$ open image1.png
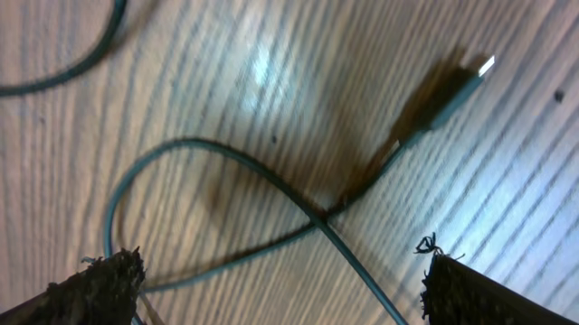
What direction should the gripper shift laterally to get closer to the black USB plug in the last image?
right
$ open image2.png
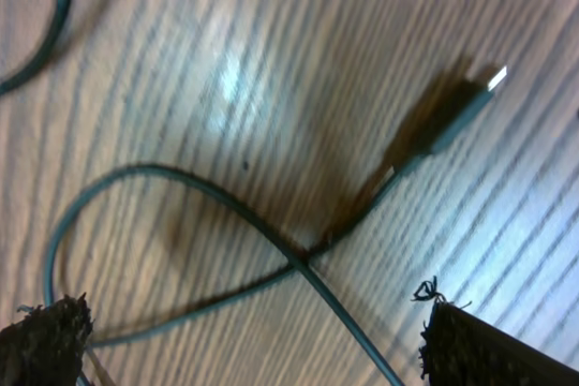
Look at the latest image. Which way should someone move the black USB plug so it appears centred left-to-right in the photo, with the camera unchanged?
left
